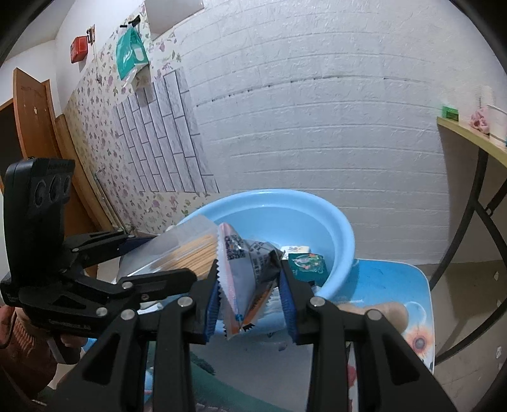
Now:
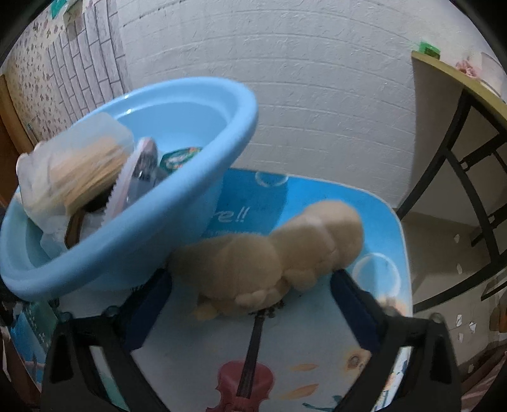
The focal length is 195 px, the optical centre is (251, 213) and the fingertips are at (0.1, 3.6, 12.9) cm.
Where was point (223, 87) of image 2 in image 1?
[321, 206]
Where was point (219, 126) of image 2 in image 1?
[325, 238]
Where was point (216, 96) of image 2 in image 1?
[315, 211]
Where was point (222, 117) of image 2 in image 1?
[328, 233]
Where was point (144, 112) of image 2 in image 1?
[248, 213]
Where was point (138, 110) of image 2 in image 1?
[241, 211]
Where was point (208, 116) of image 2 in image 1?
[310, 224]
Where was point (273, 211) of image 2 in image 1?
[352, 283]
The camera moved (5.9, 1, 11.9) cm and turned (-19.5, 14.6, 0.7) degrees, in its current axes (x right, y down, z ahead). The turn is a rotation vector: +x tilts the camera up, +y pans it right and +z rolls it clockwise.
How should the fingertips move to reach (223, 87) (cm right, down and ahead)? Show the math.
Match in image 1: (321, 206)
Lens distortion: too large to triangulate
Estimated depth ≈ 14.0 cm
Right of the camera ≈ -2.4 cm
Down from the camera ≈ -10.8 cm
Offset = (right, down, depth) - fingertips = (-2.4, -10.8, 14.0) - (0.1, 3.6, 12.9) = (-2.5, -14.4, 1.1) cm
If I closed now, would that point be between the fingertips? no
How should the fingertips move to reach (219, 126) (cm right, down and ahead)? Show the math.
Match in image 1: (325, 238)
Lens distortion: too large to triangulate
Estimated depth ≈ 14.7 cm
Right of the camera ≈ -2.6 cm
Down from the camera ≈ -7.2 cm
Offset = (right, down, depth) - fingertips = (-2.6, -7.2, 14.7) - (0.1, 3.6, 12.9) = (-2.7, -10.8, 1.8) cm
If I closed now, would that point be between the fingertips? no
